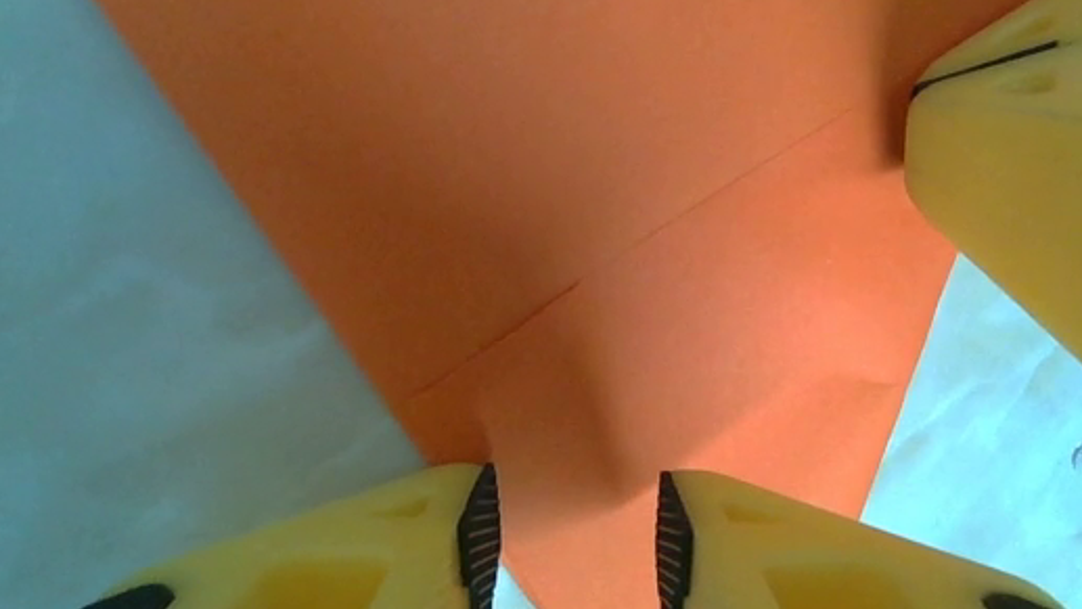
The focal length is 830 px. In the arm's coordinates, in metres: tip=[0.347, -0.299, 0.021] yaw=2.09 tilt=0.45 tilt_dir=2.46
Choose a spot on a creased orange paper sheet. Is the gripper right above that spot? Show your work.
Creased orange paper sheet: at (547, 11)
Where the gripper would land: (559, 478)
Error right in the picture ≈ -0.002 m
Error up in the picture ≈ 0.055 m
Picture right, in the arm's axes = (cos(yaw), sin(yaw)) = (cos(2.09), sin(2.09)) = (-0.496, 0.868)
Picture up, in the arm's axes = (-sin(yaw), cos(yaw)) = (-0.868, -0.496)
Move = error right · picture right + error up · picture up = -0.002 · (-0.496, 0.868) + 0.055 · (-0.868, -0.496) = (-0.047, -0.029) m
New position = tip + move = (0.347, -0.299) + (-0.047, -0.029) = (0.300, -0.328) m
Distance to move = √((-0.047)² + (-0.029)²) = 0.055 m
Lined up (within 0.02 m)? 0.055 ≥ 0.02, so no
